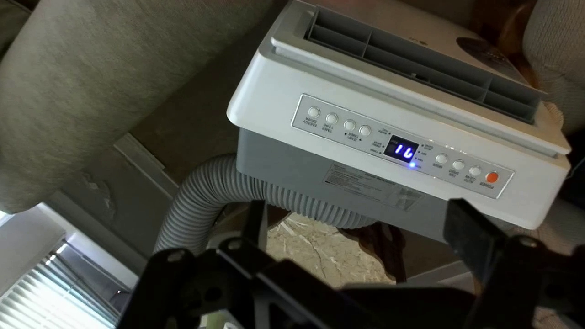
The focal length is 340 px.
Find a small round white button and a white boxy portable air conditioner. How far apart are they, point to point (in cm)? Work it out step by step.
Small round white button: pixel (458, 165), depth ≈ 46.0 cm
White boxy portable air conditioner: pixel (393, 109), depth ≈ 44.1 cm
Offset in the image plane ≈ 12.0 cm
Depth offset = 46.0 − 44.1 = 1.9 cm
Distance = √(offset in the image plane² + depth offset²) = √(12.0² + 1.9²) = 12.1 cm
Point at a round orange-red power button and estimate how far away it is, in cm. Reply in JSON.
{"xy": [491, 177], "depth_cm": 46.6}
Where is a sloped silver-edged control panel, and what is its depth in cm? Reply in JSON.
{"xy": [429, 148], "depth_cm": 45.7}
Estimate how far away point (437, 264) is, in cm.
163.4
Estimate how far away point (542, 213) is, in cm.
48.4
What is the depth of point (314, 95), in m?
0.439
